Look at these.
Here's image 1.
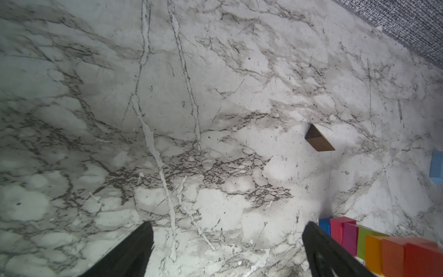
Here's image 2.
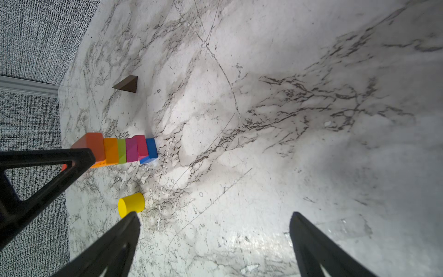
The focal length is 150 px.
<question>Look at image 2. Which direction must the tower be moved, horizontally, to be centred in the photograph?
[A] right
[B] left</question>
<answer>[A]</answer>
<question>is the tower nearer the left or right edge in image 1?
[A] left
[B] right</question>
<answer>[B]</answer>
